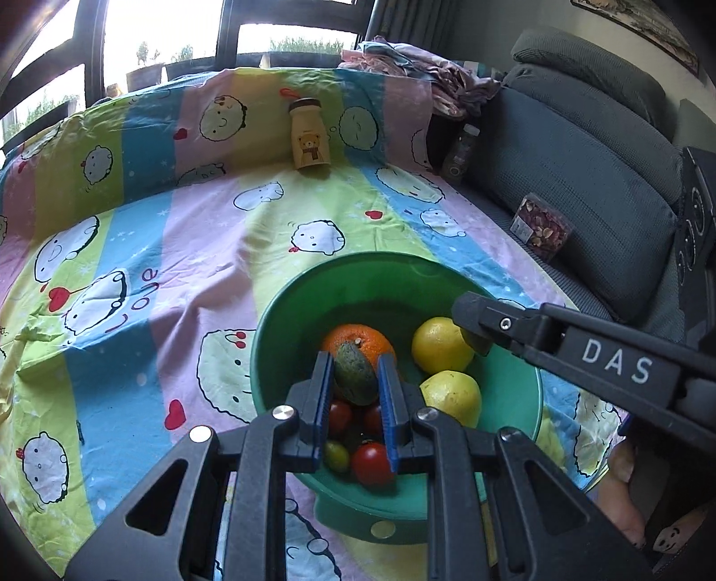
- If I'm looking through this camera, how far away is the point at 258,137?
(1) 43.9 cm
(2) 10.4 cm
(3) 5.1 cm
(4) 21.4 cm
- 1
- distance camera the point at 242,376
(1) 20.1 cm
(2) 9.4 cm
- 1
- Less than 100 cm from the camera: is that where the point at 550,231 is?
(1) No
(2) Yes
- 2
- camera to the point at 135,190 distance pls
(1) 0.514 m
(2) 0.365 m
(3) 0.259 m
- 2
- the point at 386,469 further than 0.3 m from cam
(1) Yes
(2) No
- 2
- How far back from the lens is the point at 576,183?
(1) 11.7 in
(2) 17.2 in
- 2
